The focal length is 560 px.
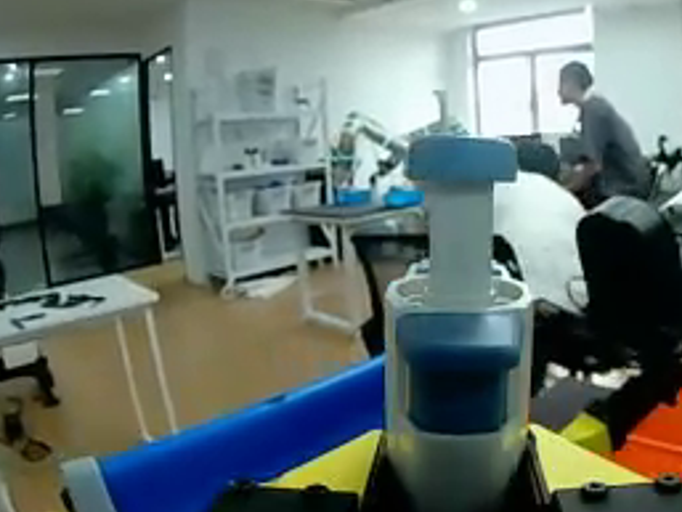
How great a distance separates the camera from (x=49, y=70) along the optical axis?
4947 mm

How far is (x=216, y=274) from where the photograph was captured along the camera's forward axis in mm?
4925

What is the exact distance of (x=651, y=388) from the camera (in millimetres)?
295

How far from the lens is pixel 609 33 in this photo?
191.08 inches

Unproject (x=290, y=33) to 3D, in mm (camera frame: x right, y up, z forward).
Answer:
(-537, 2093, 5066)

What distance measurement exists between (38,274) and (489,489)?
19.594ft

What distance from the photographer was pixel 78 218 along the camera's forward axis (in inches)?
212.07

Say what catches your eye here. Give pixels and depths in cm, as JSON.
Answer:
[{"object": "pipette", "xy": [452, 439], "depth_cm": 9.1}]

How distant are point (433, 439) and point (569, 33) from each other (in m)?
6.103

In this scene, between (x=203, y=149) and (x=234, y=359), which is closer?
(x=234, y=359)

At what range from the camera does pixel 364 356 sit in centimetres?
307.9

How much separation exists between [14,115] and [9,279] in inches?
62.52

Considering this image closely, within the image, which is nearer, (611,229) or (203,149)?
(611,229)

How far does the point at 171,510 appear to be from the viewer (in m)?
0.307

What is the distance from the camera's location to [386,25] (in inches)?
227.78

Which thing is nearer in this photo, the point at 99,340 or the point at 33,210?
the point at 99,340

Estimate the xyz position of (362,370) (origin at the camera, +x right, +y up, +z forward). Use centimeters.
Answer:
(1.4, -8.4, 41.0)

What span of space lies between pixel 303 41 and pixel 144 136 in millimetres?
1988
